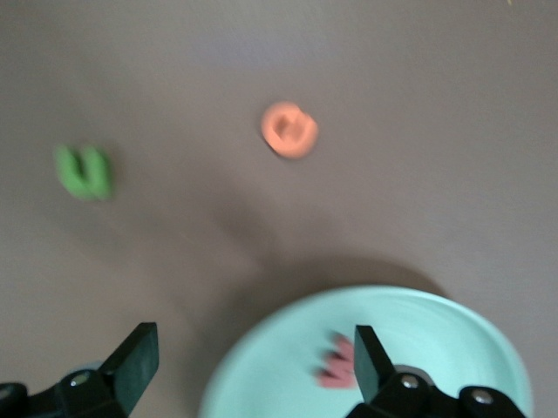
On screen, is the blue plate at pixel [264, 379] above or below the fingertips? The blue plate at pixel [264, 379] appears below the fingertips in the shot.
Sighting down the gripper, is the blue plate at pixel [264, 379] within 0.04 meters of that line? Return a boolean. false
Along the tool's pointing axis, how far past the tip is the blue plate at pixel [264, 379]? Still 0.047 meters.
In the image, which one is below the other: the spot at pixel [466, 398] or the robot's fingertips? The spot at pixel [466, 398] appears below the robot's fingertips in the image.
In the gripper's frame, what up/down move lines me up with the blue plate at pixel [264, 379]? The gripper should go 0.055 meters down.
